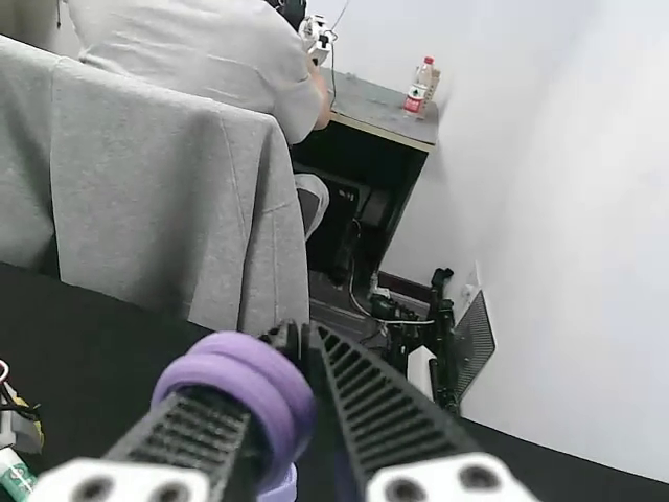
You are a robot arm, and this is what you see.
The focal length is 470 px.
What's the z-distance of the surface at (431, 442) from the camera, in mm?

The camera is 84 mm from the surface at (431, 442).

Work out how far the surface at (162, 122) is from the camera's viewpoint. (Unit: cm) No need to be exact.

58 cm, roughly.

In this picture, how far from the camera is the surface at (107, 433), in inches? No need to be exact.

17 in from the camera.

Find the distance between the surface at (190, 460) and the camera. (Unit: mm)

Its depth is about 80 mm.

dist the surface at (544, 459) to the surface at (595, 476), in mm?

About 67 mm apart.

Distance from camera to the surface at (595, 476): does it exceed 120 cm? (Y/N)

N

